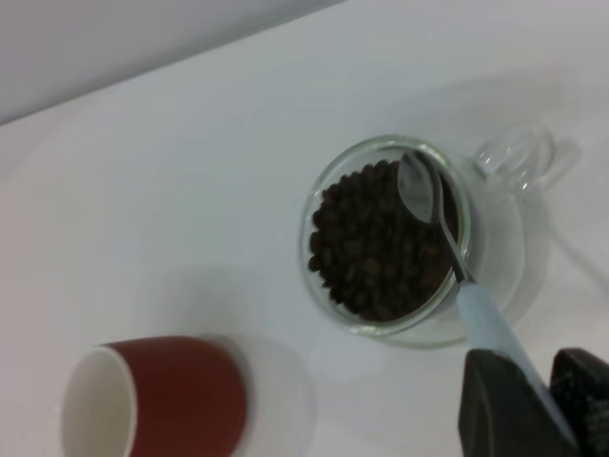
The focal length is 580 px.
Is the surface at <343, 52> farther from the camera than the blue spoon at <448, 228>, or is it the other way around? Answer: The surface at <343, 52>
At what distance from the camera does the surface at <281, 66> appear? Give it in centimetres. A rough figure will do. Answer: 42 cm
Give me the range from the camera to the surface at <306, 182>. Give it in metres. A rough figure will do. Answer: 0.39 m
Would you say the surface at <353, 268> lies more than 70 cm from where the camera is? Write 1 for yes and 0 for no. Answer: 0
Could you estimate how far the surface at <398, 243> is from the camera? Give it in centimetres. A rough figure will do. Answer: 25 cm
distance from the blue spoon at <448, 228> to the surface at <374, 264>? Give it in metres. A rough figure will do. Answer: 0.04 m
